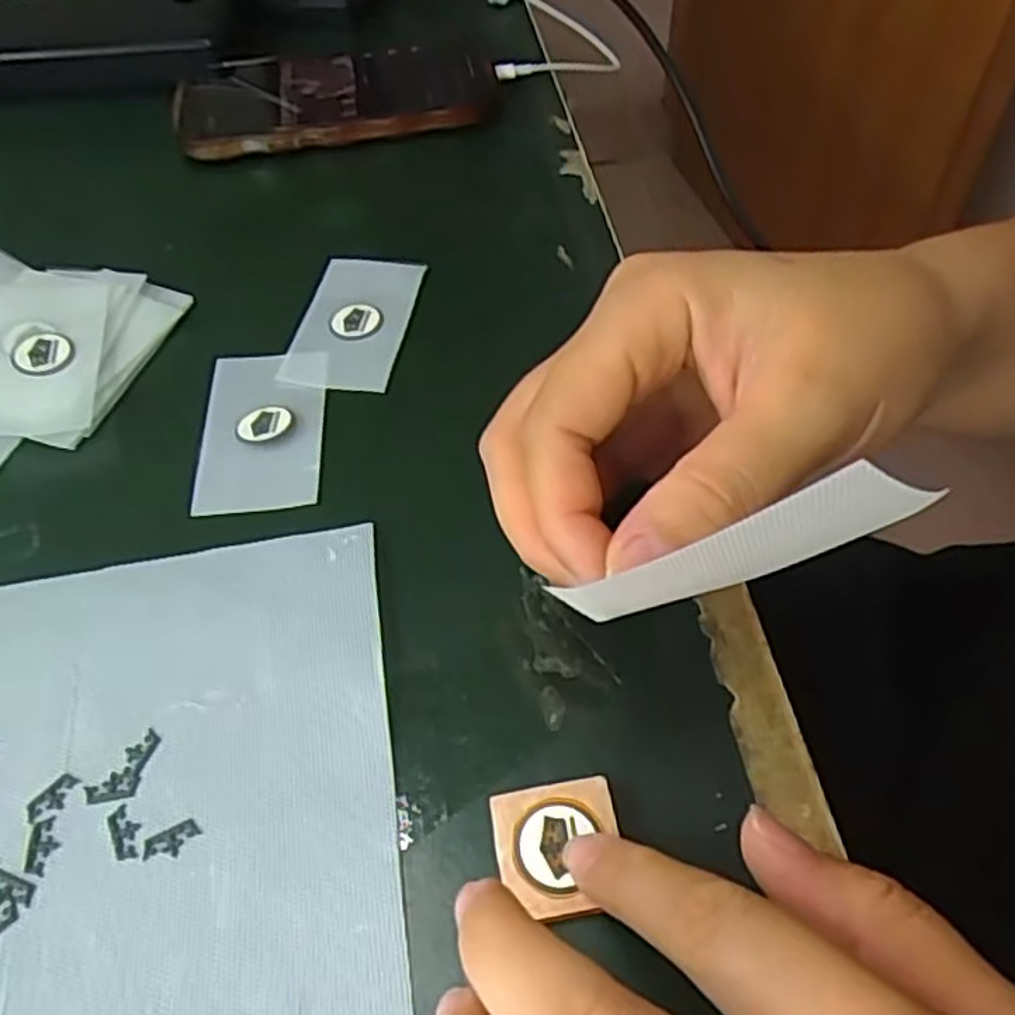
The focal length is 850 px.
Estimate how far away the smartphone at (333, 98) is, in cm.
41.7
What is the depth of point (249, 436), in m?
0.288
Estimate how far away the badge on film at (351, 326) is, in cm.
32.1
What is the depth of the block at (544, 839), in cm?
19.9
